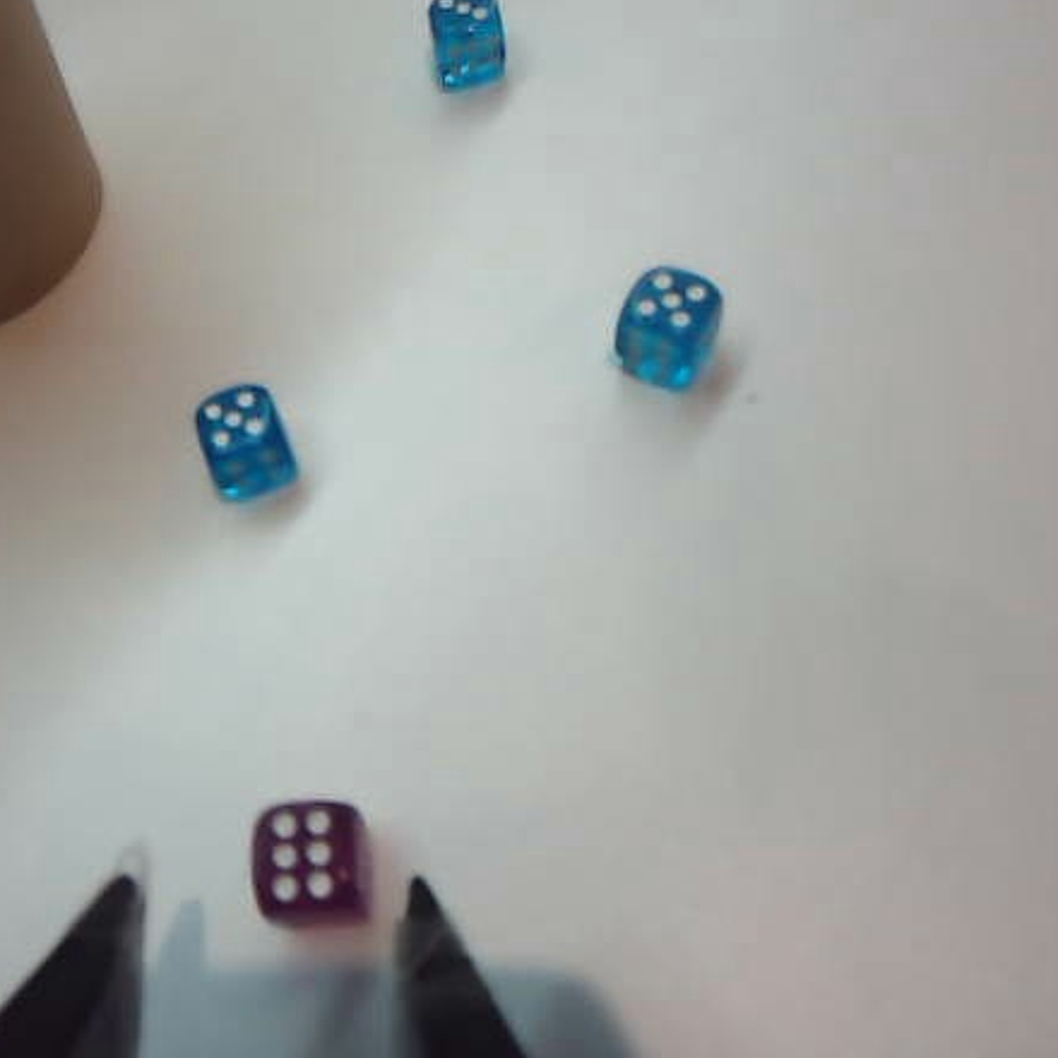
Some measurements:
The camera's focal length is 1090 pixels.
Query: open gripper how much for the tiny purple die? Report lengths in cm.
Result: 1.3
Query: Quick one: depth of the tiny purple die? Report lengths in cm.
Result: 12.1
